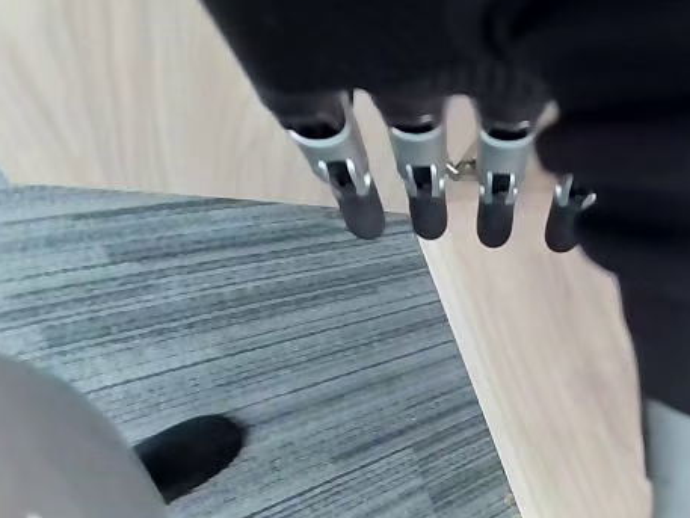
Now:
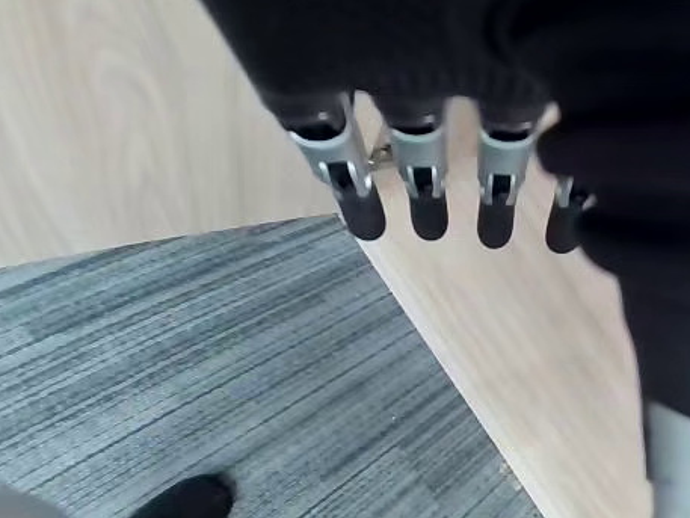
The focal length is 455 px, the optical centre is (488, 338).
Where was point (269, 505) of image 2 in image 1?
[277, 473]
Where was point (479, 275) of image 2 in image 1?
[527, 302]
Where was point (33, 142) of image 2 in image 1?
[176, 78]
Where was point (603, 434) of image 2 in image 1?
[615, 489]
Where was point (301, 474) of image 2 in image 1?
[314, 451]
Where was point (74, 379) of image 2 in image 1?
[135, 307]
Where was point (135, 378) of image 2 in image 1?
[189, 320]
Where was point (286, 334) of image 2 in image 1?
[334, 314]
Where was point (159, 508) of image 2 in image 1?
[176, 447]
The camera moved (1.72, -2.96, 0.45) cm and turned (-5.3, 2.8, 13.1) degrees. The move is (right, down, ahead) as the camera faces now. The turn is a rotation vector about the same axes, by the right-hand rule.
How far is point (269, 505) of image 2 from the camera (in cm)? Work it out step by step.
In image 1: (277, 473)
Lens distortion: small
Without the rotation = (277, 473) rotated by (5.3, -2.8, -13.1) degrees = (287, 477)
Parallax in y = 477 - 505 = -28 px
Pixels from centre = 477 - 338 = 139 px
Depth = (focal length × move down - pixels from centre × move ahead) / parallax = (455 × (-2.96) - 139 × 0.45) / (-28) = (-1346.8 - 62.55) / (-28) = -1409.35 / (-28) = 50.3 cm
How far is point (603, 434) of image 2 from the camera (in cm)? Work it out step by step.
In image 1: (615, 489)
Lens distortion: small
Without the rotation = (615, 489) rotated by (5.3, -2.8, -13.1) degrees = (614, 413)
Parallax in y = 413 - 434 = -21 px
Pixels from centre = 413 - 338 = 75 px
Depth = (focal length × move down - pixels from centre × move ahead) / parallax = (455 × (-2.96) - 75 × 0.45) / (-21) = (-1346.8 - 33.75) / (-21) = -1380.55 / (-21) = 65.7 cm
